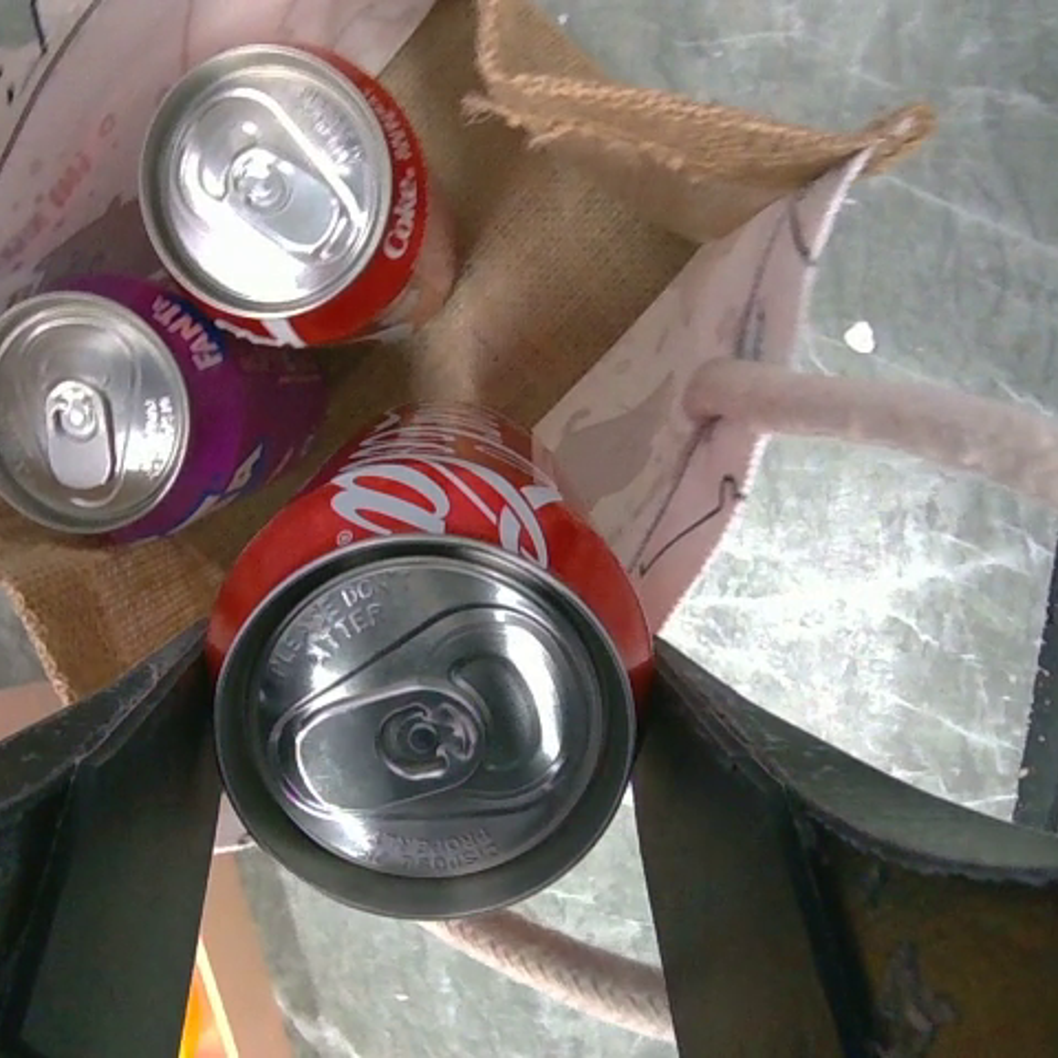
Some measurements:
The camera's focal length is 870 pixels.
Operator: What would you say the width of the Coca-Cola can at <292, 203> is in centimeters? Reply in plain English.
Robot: Something like 6.2 centimetres.
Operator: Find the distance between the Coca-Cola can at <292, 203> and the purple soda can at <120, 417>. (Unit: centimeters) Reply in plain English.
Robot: Roughly 6.1 centimetres.
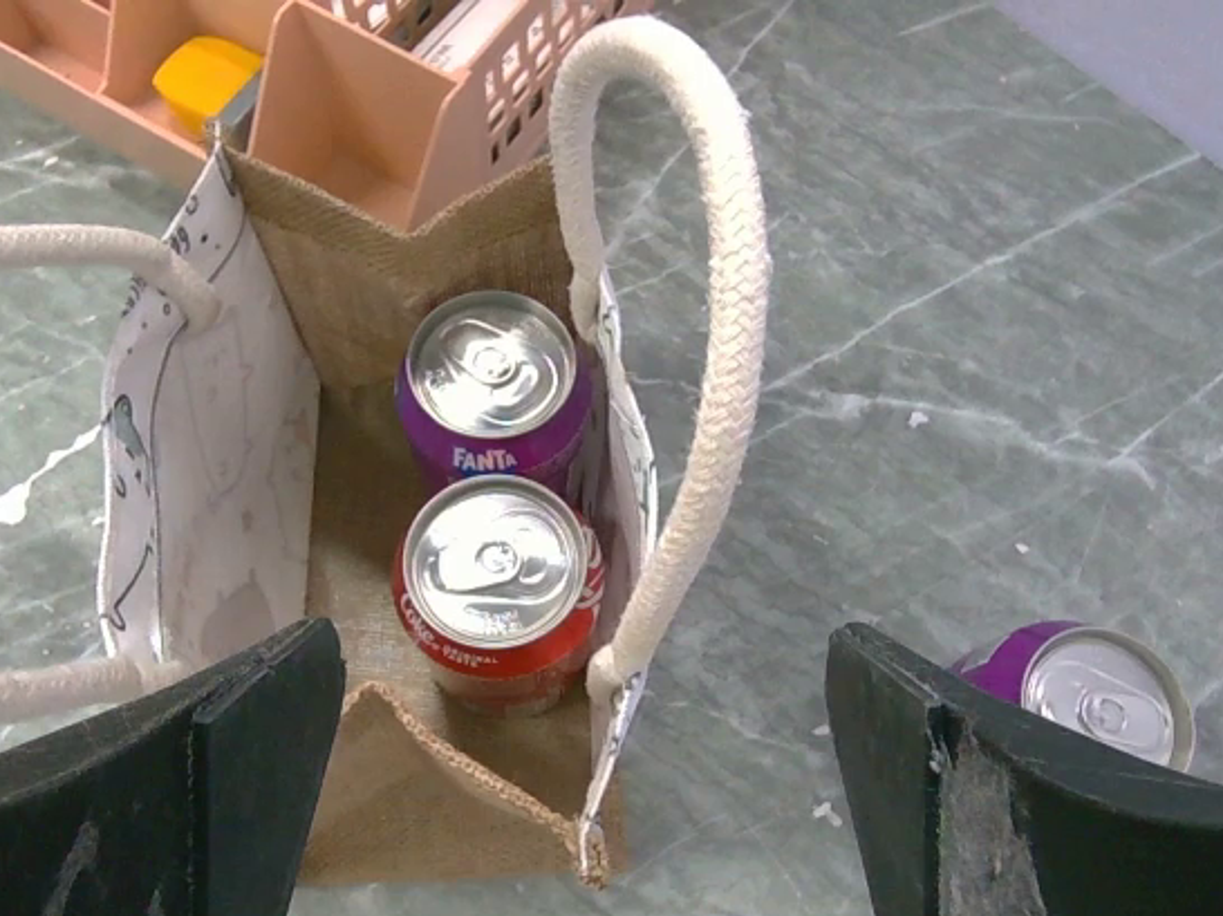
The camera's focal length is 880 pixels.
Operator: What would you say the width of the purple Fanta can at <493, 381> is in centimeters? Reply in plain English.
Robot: Something like 6.2 centimetres.
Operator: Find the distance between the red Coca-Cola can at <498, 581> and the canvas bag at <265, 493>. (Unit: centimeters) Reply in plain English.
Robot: Roughly 13.2 centimetres.
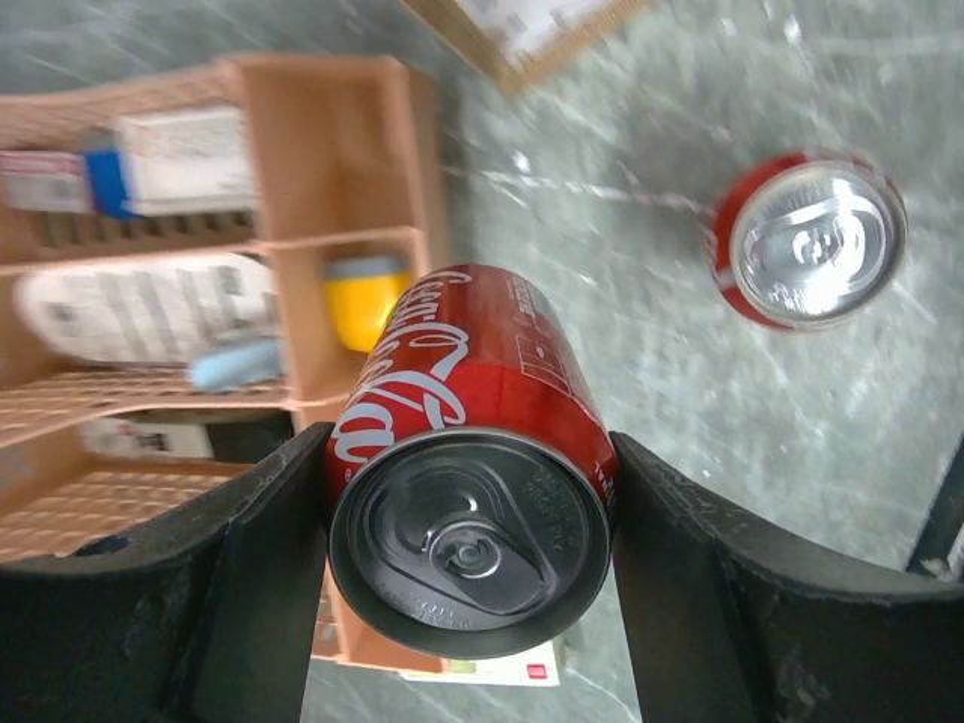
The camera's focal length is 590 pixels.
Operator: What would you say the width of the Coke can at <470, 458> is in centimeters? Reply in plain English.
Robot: Something like 5.9 centimetres.
